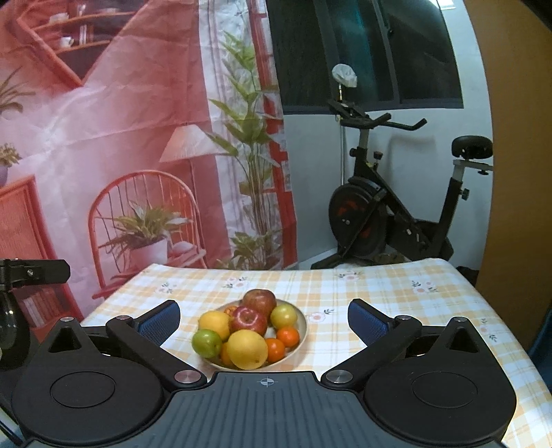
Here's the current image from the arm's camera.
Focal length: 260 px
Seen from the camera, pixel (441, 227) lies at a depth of 99.2 centimeters.
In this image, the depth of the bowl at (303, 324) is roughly 43.1 centimeters.
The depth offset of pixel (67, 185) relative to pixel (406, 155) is -72.7 centimeters.
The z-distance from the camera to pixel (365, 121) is 103.5 centimeters.
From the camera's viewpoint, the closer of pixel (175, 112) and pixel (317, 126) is pixel (175, 112).
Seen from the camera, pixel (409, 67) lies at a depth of 114.5 centimeters.
